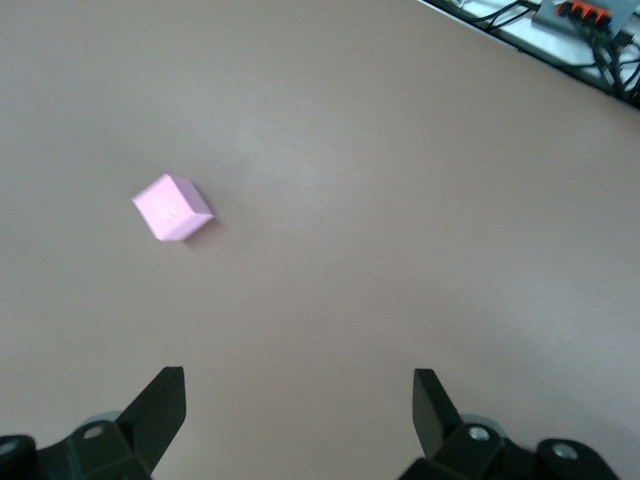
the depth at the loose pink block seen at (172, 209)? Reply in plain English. The range from the camera to the loose pink block seen at (172, 209) is 49 cm.
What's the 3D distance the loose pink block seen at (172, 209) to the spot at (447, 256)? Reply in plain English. The distance of the loose pink block seen at (172, 209) from the spot at (447, 256) is about 36 cm.
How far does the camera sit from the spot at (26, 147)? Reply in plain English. In this image, the depth of the spot at (26, 147) is roughly 59 cm.
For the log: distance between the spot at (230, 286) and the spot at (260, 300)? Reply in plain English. The segment joining the spot at (230, 286) and the spot at (260, 300) has a length of 5 cm.
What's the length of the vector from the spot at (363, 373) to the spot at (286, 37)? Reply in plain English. The distance from the spot at (363, 373) to the spot at (286, 37) is 47 cm.
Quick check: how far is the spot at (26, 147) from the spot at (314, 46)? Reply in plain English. The estimated distance from the spot at (314, 46) to the spot at (26, 147) is 46 cm.
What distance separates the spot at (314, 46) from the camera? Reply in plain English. Looking through the camera, the spot at (314, 46) is about 52 cm away.
